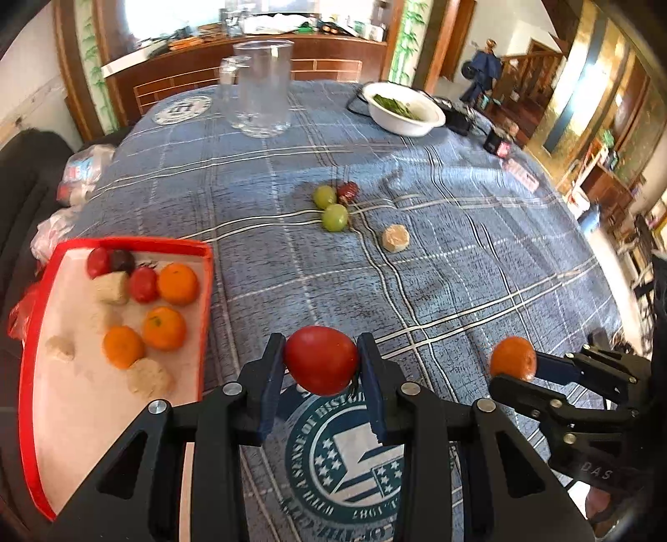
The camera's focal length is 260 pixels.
Could you figure out which of the red tomato near column 322, row 360 and the dark red fruit near column 348, row 191 is farther away? the dark red fruit
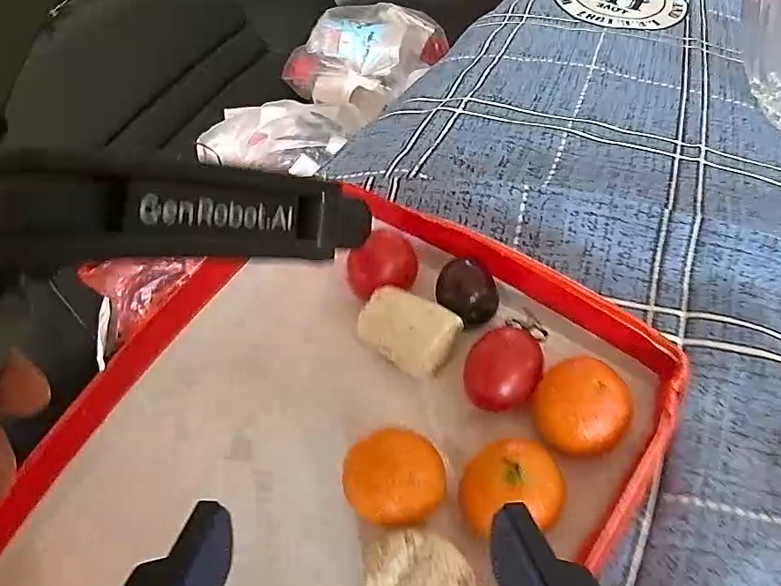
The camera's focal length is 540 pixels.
Could you figure out which of the dark plum near column 467, row 291 and the red-rimmed tray near column 670, row 374 is farther away? the dark plum
